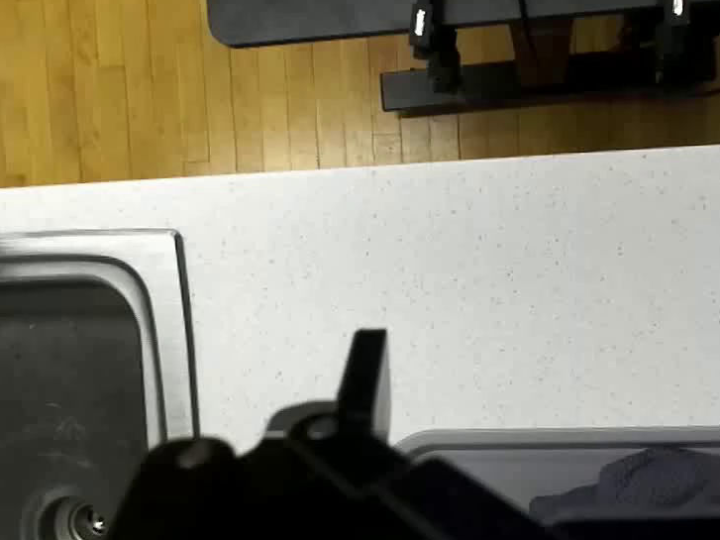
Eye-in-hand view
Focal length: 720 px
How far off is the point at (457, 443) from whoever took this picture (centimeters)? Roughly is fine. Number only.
56

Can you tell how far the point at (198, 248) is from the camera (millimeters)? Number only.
626

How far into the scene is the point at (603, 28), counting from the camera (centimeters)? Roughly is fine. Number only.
134

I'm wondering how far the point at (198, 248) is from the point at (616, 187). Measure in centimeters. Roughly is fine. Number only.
34

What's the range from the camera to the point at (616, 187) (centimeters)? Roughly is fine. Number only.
53

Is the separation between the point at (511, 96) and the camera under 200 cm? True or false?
True

